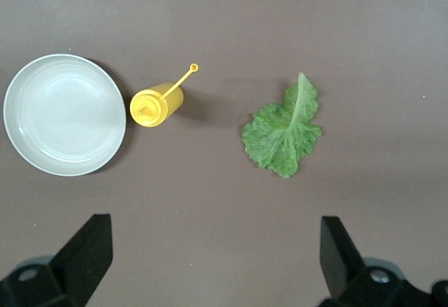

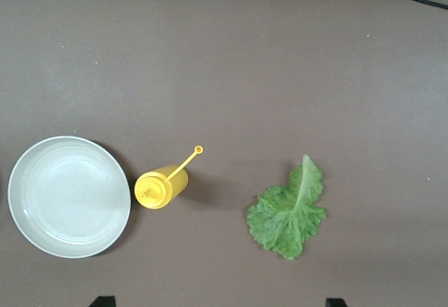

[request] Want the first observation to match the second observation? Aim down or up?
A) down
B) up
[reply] B)
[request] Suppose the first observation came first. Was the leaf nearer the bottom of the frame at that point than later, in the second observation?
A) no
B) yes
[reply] A)
